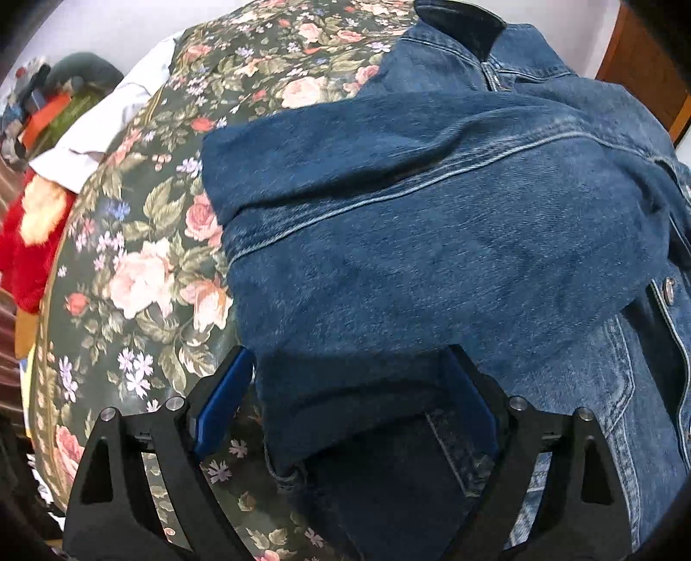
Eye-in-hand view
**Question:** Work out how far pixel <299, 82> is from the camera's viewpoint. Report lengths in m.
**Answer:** about 0.194 meters

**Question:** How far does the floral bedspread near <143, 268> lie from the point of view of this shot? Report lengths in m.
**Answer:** about 0.137 meters

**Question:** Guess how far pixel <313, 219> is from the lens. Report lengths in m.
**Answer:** about 0.121 meters

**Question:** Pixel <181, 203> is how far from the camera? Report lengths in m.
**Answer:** about 0.166 meters

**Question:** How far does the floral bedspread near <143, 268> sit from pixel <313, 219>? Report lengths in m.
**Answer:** about 0.121 meters

